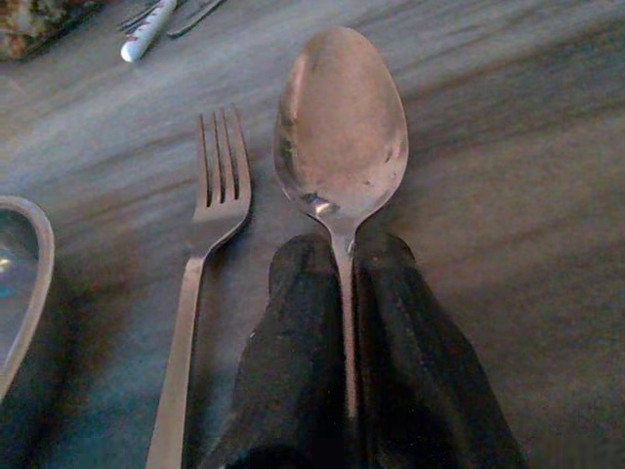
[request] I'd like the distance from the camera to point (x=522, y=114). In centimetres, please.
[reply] 11.6 cm.
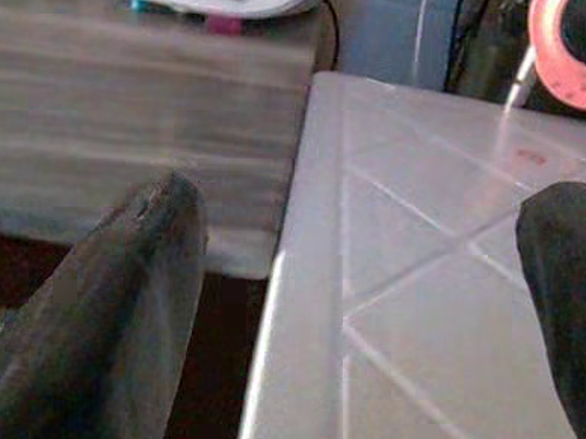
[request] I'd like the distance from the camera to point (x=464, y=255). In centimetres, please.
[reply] 31.0 cm.
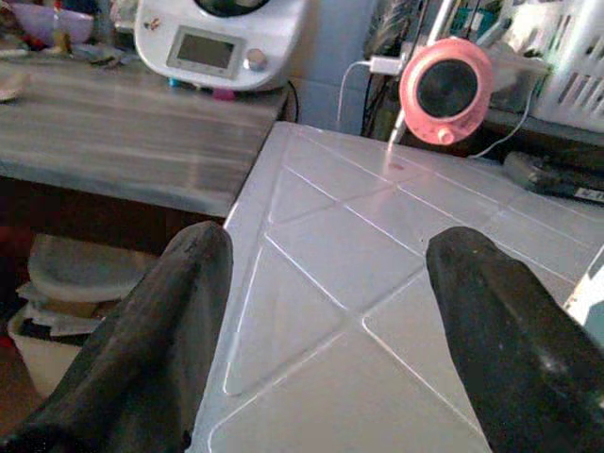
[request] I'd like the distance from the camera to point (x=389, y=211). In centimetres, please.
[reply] 37.3 cm.
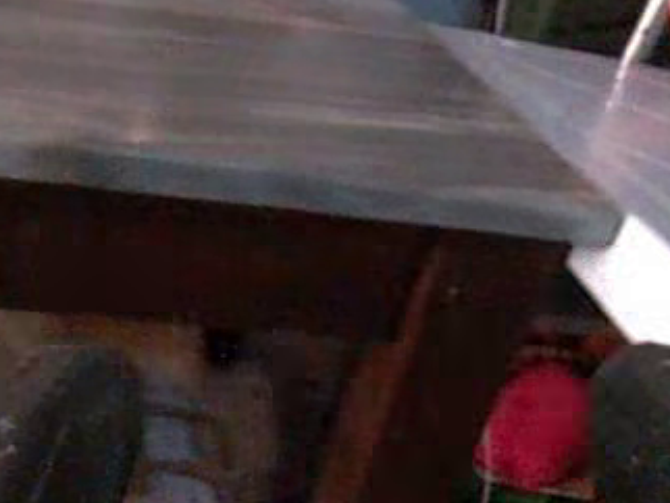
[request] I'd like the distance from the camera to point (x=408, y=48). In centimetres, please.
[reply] 54.0 cm.
